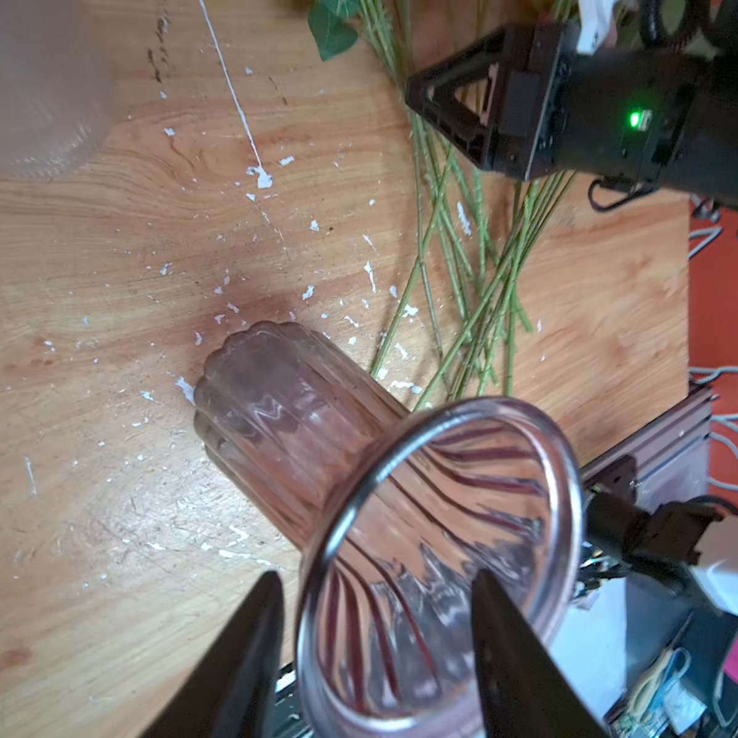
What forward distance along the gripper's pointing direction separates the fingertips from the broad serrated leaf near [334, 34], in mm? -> 242 mm
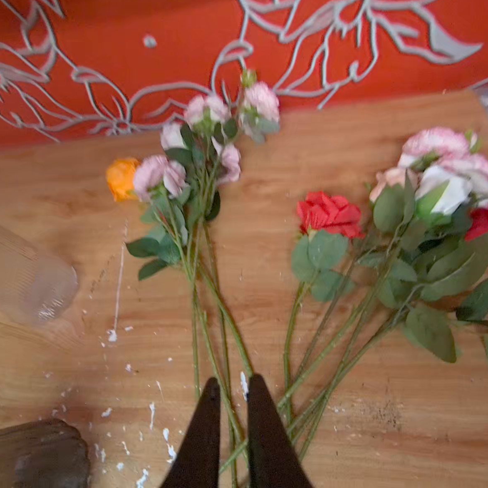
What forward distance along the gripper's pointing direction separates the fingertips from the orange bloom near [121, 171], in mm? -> 357 mm
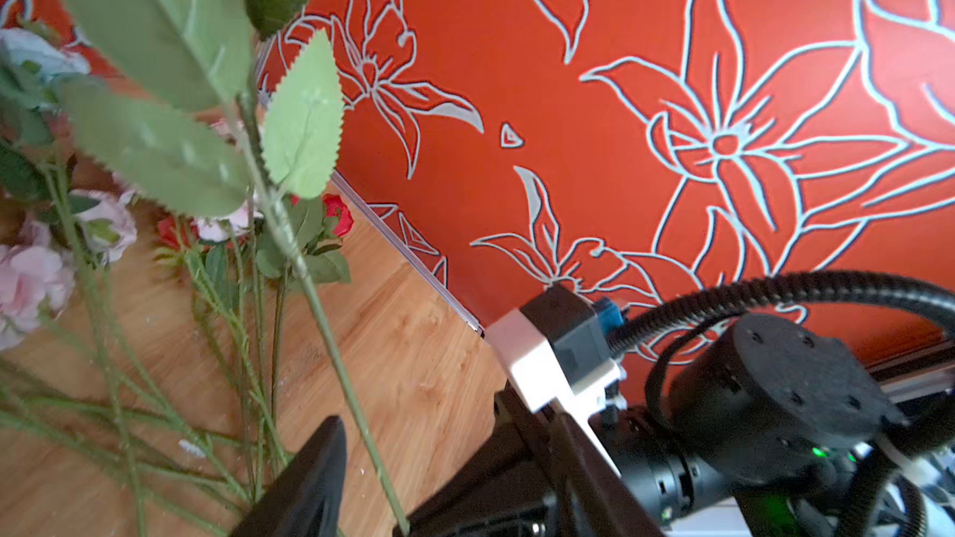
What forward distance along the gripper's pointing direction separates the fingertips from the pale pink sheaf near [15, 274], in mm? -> 176 mm
